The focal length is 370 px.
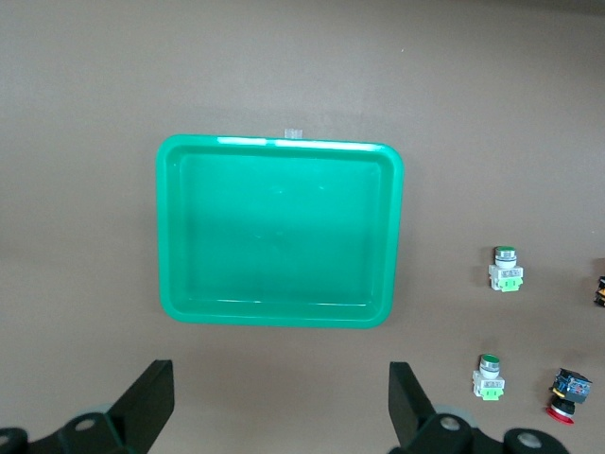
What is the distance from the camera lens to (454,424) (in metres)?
0.102

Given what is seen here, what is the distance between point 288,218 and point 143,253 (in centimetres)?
22.1

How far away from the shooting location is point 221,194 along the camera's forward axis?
1.721 feet

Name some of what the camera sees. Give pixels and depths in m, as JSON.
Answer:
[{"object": "green tray", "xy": [280, 232], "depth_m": 0.536}]

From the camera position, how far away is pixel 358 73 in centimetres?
49.7

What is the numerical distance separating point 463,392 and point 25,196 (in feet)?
2.401

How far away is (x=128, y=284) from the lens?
1.793 feet

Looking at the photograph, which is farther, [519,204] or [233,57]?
[519,204]

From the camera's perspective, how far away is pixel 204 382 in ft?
1.897

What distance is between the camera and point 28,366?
0.568 metres

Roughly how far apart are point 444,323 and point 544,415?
243 millimetres

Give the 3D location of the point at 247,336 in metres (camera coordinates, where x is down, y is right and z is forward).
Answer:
(0.162, -0.090, 0.565)

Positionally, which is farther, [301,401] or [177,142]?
[301,401]

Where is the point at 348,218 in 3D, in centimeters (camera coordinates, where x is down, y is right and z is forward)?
(-1.8, 6.2, 53.4)

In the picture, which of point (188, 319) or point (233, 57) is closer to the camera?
point (233, 57)

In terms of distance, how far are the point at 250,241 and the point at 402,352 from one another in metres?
0.294

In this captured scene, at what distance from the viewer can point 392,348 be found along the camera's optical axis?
573 mm

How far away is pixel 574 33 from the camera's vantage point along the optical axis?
1.616ft
